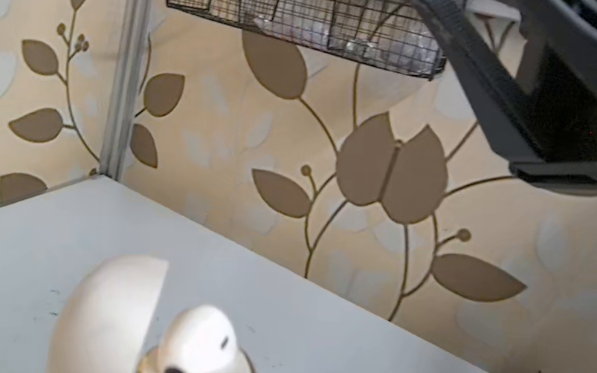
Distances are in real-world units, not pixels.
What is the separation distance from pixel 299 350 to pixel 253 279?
0.431ft

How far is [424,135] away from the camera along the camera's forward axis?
0.73 metres

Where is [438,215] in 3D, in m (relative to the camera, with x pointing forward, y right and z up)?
(0.748, 0.182, -0.034)

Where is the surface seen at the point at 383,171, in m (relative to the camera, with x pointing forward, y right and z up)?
(0.760, 0.113, 0.024)

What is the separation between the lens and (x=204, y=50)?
2.666 ft

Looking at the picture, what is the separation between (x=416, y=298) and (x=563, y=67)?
62.0 centimetres

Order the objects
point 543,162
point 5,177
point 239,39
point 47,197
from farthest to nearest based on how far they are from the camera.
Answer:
point 239,39 → point 47,197 → point 5,177 → point 543,162

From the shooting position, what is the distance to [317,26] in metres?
0.63

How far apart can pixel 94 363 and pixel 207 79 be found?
0.79 meters

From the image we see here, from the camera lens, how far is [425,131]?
2.397ft

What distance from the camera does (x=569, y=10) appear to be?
5.79 inches

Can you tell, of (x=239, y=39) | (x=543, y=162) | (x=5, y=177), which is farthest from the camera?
(x=239, y=39)

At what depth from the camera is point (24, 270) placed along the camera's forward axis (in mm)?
544

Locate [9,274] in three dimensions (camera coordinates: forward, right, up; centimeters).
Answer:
(53.1, -33.7, -9.7)

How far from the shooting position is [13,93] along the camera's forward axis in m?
0.64

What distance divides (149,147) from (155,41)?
18.2cm

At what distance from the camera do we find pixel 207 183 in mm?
858

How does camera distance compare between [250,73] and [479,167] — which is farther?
[250,73]

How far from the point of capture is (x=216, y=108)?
2.708ft

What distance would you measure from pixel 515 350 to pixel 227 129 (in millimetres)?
500

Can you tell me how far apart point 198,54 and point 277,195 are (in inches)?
10.17

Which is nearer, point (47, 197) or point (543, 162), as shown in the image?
point (543, 162)

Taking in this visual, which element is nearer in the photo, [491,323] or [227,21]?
[227,21]
